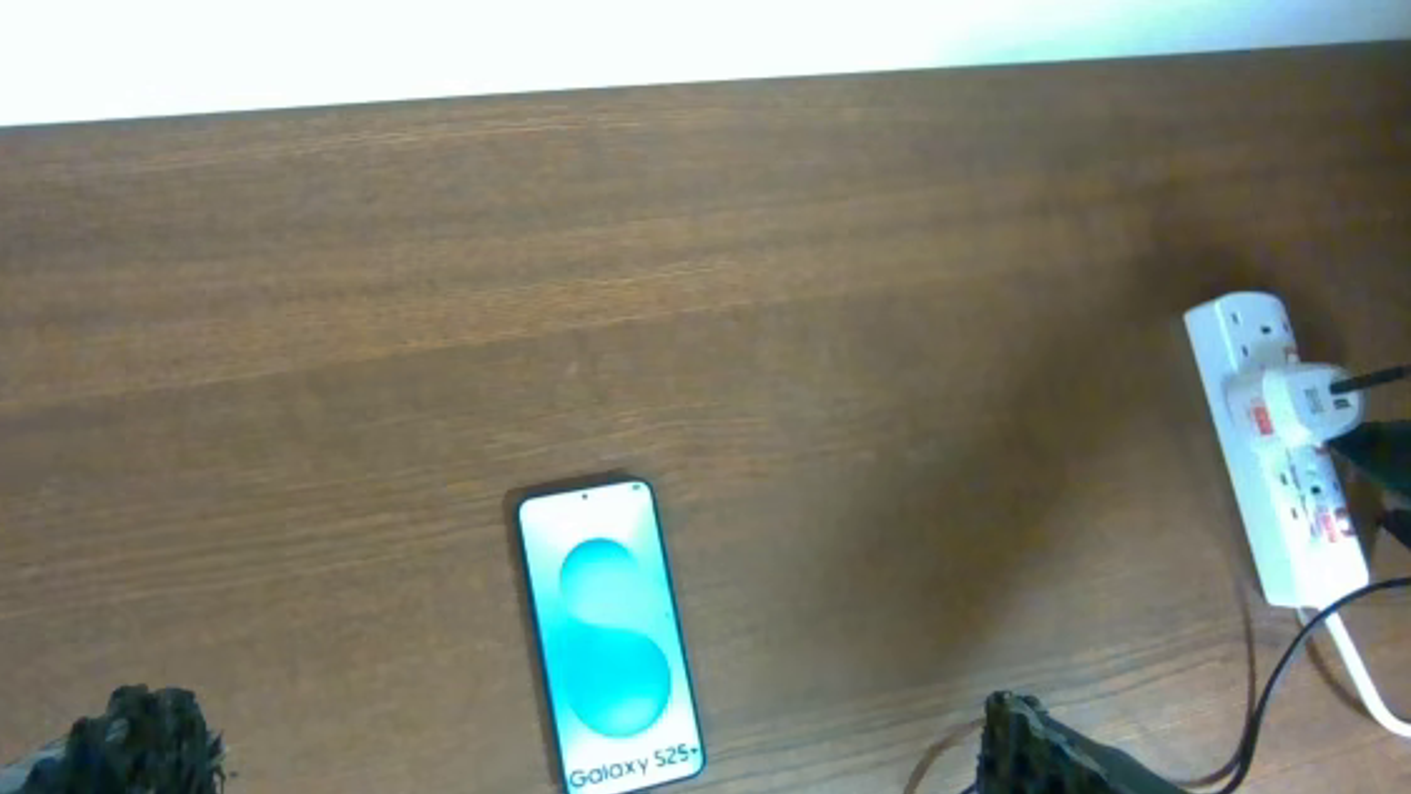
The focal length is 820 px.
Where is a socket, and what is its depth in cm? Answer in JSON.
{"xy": [1241, 335], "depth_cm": 53.5}
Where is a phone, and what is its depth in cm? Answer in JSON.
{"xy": [611, 636], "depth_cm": 42.5}
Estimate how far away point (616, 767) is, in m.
0.414
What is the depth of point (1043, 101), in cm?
56.8
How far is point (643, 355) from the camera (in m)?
0.468
